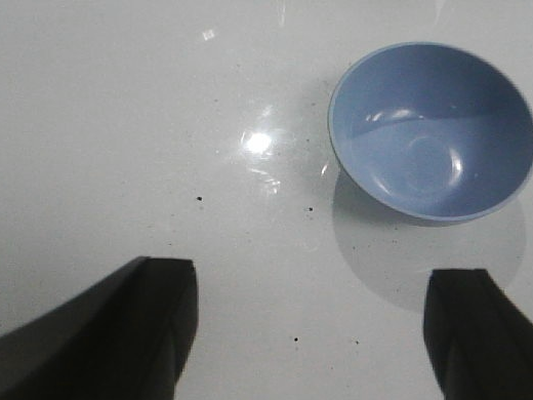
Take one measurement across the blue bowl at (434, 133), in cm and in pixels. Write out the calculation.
Physical size ≈ 13.2 cm
Edge pixels: (334, 92), (531, 171)
Size in pixels = √((531 − 334)² + (171 − 92)²) = 212 px
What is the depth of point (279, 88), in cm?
39.8
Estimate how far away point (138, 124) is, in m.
0.377
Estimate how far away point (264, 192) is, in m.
0.358
